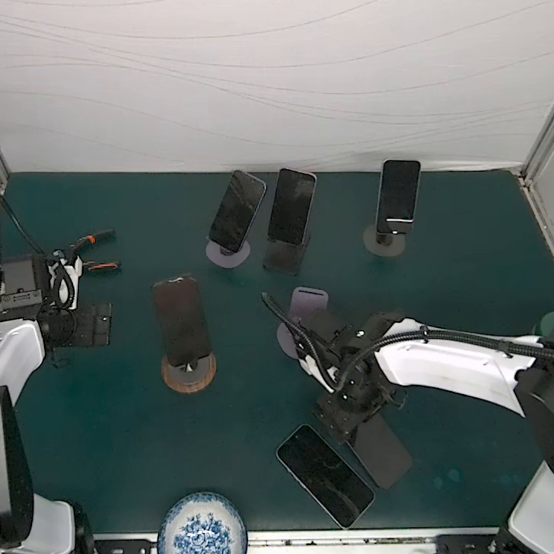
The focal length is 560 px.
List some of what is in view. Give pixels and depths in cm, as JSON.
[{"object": "black phone", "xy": [342, 492], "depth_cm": 104.9}, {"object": "black phone", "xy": [400, 185], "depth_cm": 105.3}, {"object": "black phone", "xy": [234, 218], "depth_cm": 129.7}, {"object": "grey stand", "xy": [381, 243], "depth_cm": 112.9}, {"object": "black phone", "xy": [291, 211], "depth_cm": 104.0}, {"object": "black stand", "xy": [284, 257], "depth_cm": 111.1}]
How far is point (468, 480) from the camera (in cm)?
82.7
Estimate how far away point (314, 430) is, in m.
0.866
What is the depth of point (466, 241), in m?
1.128
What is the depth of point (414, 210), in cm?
105.3
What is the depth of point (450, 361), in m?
0.563
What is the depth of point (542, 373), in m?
0.513
